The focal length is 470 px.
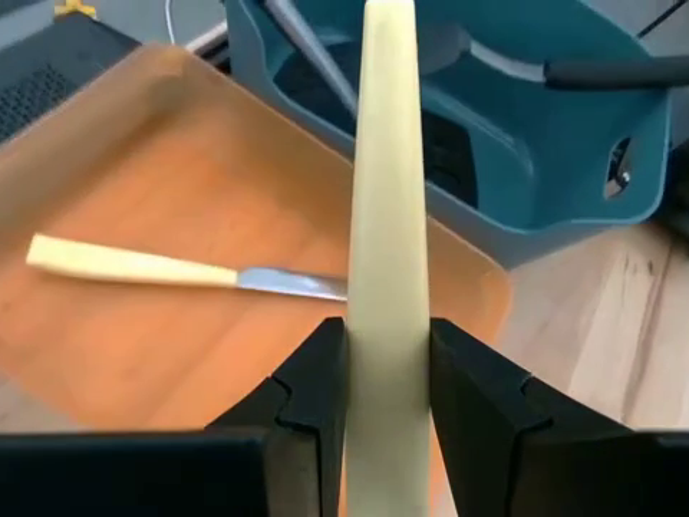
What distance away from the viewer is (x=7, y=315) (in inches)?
9.49

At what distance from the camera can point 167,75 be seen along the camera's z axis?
0.281m

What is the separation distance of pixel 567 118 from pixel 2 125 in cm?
52.1

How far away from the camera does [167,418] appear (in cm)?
24.4

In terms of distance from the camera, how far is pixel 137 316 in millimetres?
260

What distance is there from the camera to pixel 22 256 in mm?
253

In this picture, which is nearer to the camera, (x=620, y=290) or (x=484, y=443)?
(x=484, y=443)

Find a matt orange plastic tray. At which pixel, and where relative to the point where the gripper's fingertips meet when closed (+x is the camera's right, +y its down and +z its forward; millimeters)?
(155, 187), offset (-131, -66, 188)

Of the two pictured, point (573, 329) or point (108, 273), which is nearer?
point (108, 273)

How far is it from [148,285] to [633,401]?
0.351 meters

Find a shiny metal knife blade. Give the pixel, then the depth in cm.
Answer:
(292,285), 29.4 cm

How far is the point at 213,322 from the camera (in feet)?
0.894

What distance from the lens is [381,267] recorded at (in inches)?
4.19

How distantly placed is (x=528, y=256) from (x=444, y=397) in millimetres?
224

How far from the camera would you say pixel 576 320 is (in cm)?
35.9

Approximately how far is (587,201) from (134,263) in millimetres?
291

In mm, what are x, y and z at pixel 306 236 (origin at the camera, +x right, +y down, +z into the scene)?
(-26, -15, 315)

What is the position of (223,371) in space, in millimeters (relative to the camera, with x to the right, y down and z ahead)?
(-69, 64, 263)

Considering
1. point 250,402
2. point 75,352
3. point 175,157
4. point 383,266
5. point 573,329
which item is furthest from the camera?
point 573,329
